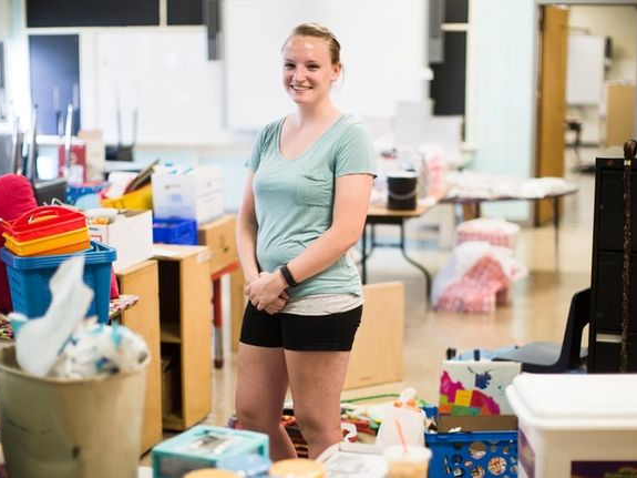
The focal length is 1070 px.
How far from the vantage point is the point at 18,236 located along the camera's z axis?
2910mm

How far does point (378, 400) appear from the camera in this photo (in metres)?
4.82

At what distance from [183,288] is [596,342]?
166cm

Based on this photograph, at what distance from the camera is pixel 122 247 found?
12.6 ft

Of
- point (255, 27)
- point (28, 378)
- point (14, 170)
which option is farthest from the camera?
point (255, 27)

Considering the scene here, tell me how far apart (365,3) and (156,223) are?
4940 mm

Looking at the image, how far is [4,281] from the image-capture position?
3.21m

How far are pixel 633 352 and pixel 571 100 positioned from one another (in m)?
14.2

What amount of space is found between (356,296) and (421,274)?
5058 mm

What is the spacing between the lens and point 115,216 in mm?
3868

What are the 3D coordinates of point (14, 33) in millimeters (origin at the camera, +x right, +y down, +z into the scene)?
(-2785, -1881, 9785)

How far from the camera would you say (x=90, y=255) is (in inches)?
119

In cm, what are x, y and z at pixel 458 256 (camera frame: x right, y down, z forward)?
(87, 11, 669)

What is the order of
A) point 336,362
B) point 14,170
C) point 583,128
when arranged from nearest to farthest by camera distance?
point 336,362, point 14,170, point 583,128

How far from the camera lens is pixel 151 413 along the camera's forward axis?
402 cm

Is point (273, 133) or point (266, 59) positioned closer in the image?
point (273, 133)

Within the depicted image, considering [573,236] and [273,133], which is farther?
[573,236]

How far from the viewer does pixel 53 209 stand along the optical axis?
3010mm

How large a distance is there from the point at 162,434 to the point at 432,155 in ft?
10.7

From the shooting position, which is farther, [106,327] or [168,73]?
[168,73]

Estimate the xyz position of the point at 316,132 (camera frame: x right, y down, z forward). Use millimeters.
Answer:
(-6, -273, 2746)

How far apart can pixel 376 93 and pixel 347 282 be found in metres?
6.56

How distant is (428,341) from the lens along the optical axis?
5.88m
